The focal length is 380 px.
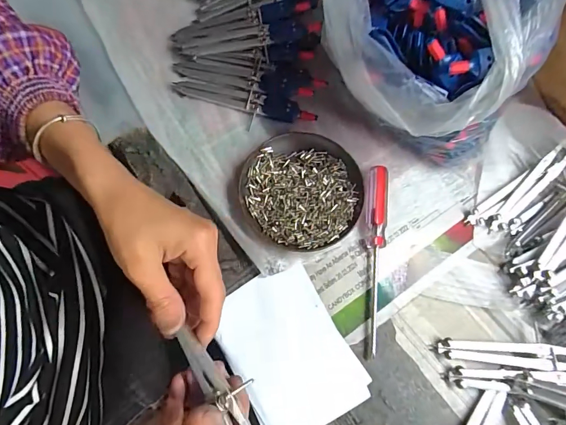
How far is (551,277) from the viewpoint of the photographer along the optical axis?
0.350 metres

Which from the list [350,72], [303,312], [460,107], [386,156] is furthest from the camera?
[386,156]

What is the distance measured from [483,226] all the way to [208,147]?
0.287m

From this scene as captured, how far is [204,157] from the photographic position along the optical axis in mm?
388

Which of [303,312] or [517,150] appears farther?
[517,150]

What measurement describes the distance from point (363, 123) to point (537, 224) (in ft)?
0.651

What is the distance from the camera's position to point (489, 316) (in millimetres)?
358

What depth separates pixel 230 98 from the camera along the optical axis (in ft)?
1.328

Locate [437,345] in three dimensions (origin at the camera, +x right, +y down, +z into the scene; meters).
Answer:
(0.137, 0.119, 0.342)

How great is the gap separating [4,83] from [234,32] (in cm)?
22.4

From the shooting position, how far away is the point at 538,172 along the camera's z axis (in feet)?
1.275

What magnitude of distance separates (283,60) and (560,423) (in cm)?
41.6

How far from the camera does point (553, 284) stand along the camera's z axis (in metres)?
0.349

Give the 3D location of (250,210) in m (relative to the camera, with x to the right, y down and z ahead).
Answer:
(-0.030, -0.002, 0.360)

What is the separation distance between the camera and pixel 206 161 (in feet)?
1.268

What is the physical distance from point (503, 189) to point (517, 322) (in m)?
0.130

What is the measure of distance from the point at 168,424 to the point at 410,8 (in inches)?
14.69

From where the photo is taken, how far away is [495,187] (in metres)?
0.392

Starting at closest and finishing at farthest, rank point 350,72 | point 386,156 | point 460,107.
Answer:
point 460,107, point 350,72, point 386,156

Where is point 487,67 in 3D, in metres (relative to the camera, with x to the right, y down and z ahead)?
(0.151, -0.107, 0.284)

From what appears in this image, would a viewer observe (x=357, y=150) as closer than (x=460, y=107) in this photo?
No

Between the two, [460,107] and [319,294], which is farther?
[319,294]

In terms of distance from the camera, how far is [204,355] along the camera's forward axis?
278 mm
